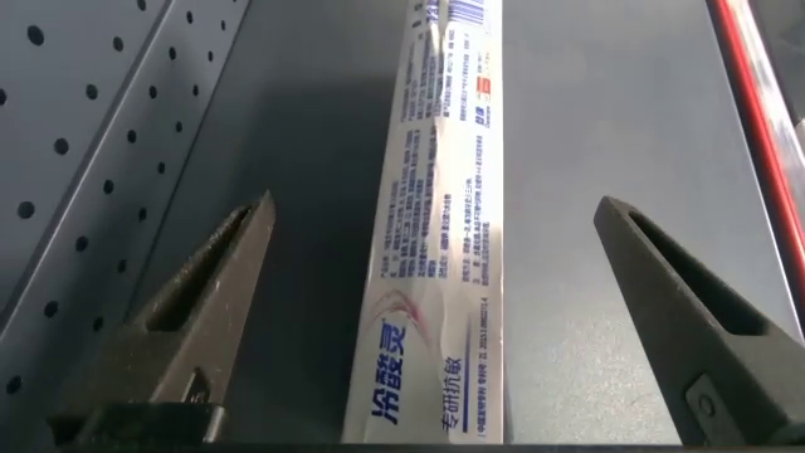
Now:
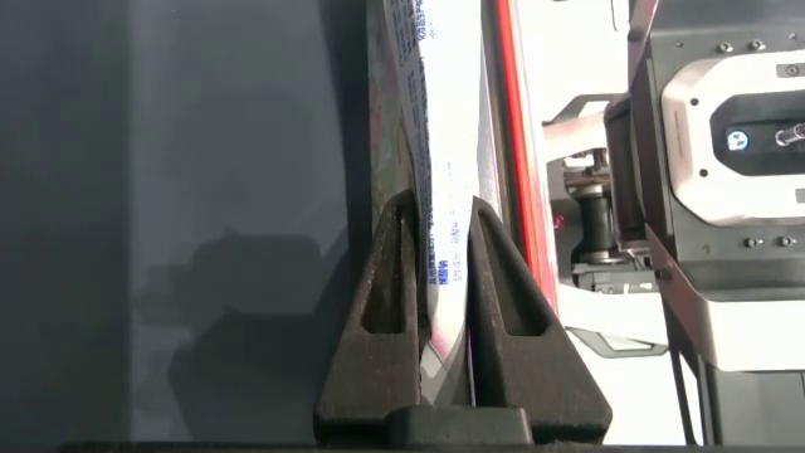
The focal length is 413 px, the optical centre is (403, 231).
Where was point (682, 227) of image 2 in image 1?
out of view
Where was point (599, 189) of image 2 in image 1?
hidden
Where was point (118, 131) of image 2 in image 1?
hidden
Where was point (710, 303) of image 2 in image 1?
out of view
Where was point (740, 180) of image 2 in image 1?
out of view
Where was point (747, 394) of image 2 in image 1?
out of view
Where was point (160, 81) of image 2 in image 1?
hidden
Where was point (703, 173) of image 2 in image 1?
out of view
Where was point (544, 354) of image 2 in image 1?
on the gripper
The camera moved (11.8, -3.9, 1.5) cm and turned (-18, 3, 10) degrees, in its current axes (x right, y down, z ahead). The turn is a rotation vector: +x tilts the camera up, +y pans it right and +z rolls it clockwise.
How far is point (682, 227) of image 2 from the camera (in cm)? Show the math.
Match in image 1: out of view, so can't triangulate
Depth ≈ 32.3 cm
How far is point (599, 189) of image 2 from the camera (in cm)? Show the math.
Match in image 1: hidden, so can't triangulate
Depth ≈ 85.6 cm
